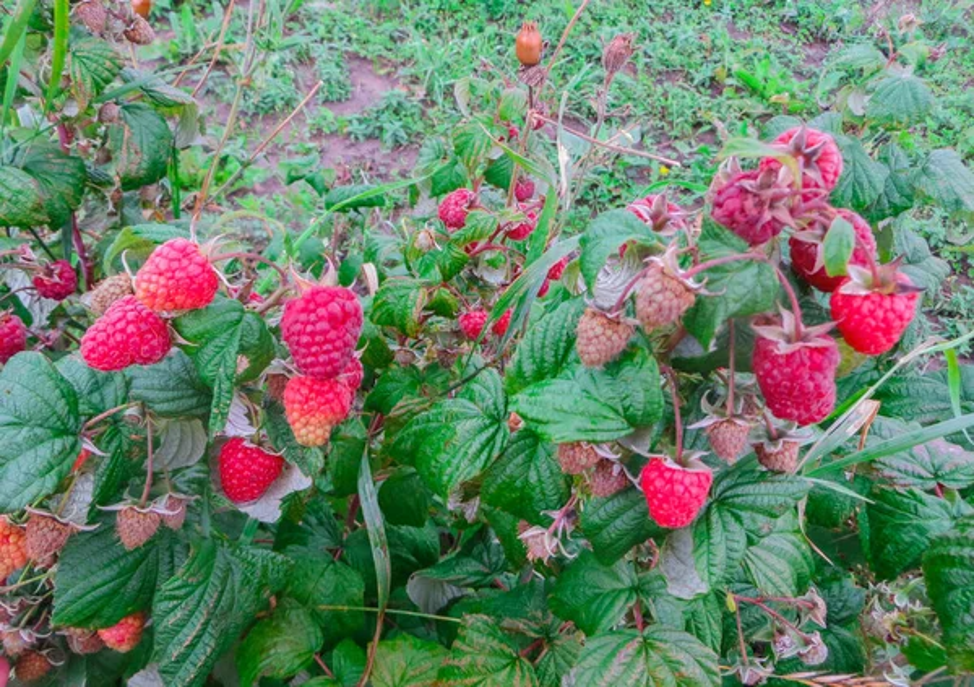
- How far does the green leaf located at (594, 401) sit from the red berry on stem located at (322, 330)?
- about 0.077 meters
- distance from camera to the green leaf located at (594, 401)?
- about 0.299 meters
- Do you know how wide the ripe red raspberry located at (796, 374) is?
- about 0.022 meters
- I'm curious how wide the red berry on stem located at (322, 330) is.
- about 0.021 meters
